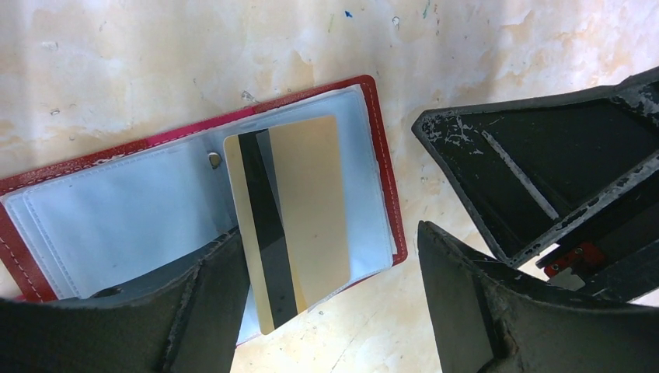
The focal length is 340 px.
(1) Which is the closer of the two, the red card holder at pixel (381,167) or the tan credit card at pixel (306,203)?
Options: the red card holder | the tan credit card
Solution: the tan credit card
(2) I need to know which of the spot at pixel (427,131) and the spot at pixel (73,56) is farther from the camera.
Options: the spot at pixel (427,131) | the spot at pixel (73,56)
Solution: the spot at pixel (427,131)
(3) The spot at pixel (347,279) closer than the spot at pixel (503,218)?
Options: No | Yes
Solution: No
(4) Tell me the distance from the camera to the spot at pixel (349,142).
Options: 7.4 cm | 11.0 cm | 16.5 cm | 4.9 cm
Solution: 16.5 cm
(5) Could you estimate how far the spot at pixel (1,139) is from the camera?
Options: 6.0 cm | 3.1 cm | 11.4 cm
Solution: 11.4 cm
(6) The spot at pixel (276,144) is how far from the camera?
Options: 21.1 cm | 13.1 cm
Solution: 13.1 cm
